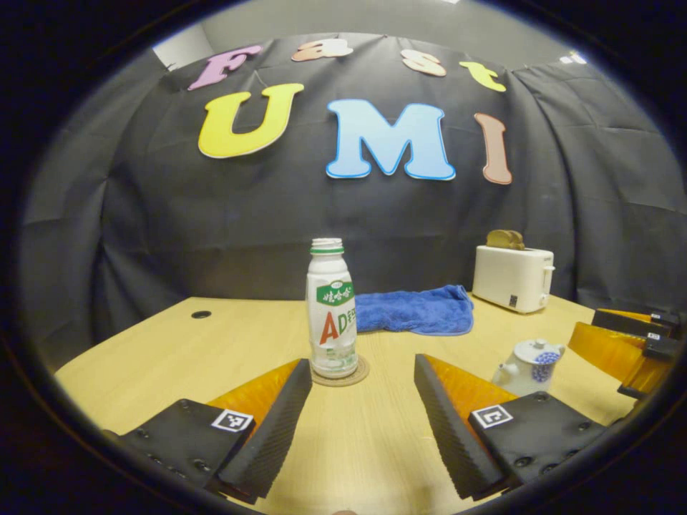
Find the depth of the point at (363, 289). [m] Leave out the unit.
0.566
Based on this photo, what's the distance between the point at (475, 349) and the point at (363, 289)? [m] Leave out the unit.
0.330
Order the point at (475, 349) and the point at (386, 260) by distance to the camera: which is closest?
point at (475, 349)
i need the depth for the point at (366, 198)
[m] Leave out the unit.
0.546
